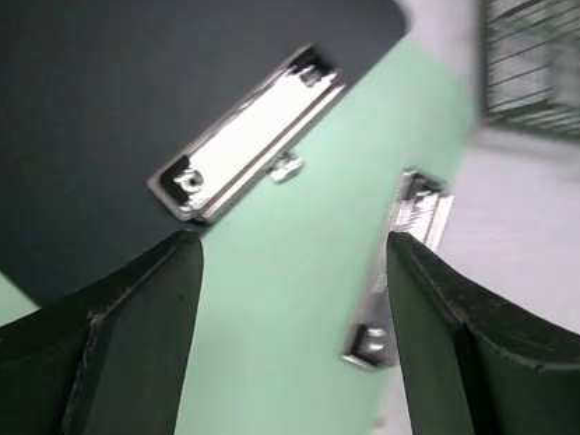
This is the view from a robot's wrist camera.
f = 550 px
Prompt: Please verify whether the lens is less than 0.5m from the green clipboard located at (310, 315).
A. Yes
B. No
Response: A.

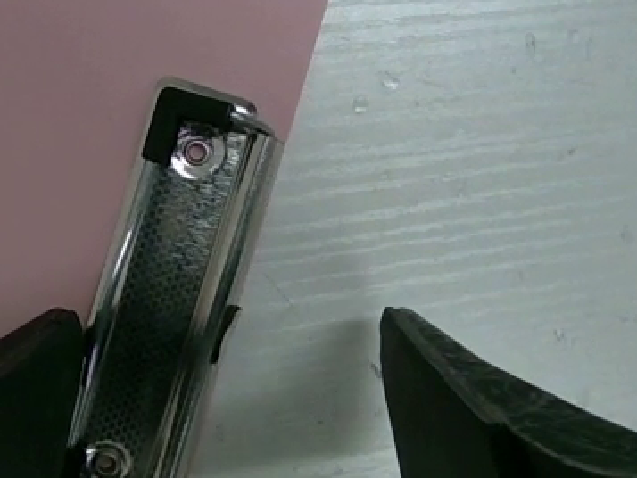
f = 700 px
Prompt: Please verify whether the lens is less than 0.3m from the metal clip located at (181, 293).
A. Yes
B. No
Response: A.

